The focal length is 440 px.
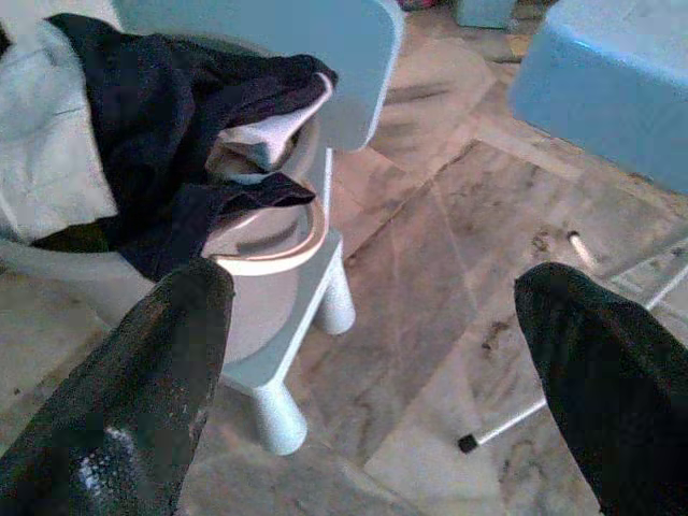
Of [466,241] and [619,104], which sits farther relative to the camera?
[466,241]

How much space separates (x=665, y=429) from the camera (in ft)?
0.20

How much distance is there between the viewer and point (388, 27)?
0.44 m

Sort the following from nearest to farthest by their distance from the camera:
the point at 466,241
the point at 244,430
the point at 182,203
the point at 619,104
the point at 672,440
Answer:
the point at 672,440 → the point at 619,104 → the point at 182,203 → the point at 244,430 → the point at 466,241

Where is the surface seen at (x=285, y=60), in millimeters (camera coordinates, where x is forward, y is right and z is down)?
(365, -49, -161)

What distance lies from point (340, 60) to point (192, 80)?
0.23m

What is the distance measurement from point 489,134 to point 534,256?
447 mm

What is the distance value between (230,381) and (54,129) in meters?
0.39

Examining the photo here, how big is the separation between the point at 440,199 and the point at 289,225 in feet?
2.72

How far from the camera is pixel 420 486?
2.538 feet

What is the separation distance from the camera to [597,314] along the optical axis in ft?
0.24

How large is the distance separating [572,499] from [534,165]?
84.9 cm

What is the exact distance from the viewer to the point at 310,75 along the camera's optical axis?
1.190 ft

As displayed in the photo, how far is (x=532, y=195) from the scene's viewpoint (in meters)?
1.18

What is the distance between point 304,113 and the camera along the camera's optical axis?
0.35 meters

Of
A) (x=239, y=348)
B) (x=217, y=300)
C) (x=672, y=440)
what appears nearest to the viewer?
(x=672, y=440)

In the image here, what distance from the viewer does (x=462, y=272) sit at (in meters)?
1.03

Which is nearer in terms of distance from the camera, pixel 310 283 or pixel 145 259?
pixel 145 259

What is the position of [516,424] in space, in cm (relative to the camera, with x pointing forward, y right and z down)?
(83.6, 33.2, 32.9)

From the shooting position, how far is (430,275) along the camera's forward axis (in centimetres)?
101.9

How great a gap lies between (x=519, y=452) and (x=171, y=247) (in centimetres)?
78.8

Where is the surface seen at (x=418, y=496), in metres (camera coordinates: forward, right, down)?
(0.765, 0.131, 0.428)

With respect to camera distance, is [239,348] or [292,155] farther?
[239,348]
